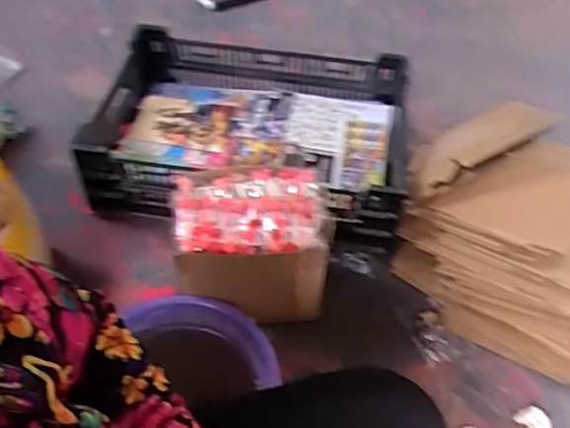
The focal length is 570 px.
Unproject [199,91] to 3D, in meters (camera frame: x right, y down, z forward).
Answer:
(-0.203, -0.292, 1.351)

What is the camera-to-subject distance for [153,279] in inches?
41.81

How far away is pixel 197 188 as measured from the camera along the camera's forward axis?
93.2 cm

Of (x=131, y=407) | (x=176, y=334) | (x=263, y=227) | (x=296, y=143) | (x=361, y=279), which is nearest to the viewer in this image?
(x=131, y=407)

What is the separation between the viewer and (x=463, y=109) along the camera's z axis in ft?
4.715

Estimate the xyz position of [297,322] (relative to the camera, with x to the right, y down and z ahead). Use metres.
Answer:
(0.022, 0.194, 1.008)

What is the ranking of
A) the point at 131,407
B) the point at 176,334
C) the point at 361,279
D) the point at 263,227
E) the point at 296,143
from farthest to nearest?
the point at 296,143 → the point at 361,279 → the point at 176,334 → the point at 263,227 → the point at 131,407

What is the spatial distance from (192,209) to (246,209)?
8.1 cm

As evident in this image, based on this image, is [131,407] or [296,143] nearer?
[131,407]

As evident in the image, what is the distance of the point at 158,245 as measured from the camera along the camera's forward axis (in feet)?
3.628

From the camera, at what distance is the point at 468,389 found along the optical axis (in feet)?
3.082

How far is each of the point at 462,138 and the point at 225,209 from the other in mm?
492

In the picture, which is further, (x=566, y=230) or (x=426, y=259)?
(x=426, y=259)

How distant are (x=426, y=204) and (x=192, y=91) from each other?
0.657 meters

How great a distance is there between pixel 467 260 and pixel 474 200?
0.338ft

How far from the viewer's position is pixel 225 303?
908 millimetres

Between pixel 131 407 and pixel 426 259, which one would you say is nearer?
pixel 131 407

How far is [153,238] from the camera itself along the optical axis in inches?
44.19

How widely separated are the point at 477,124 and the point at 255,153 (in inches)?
17.93

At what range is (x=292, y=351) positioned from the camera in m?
1.013

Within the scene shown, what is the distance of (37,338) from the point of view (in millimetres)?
255

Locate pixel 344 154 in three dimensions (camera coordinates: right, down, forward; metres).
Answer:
(0.124, -0.124, 1.177)

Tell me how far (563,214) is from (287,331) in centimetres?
49.6
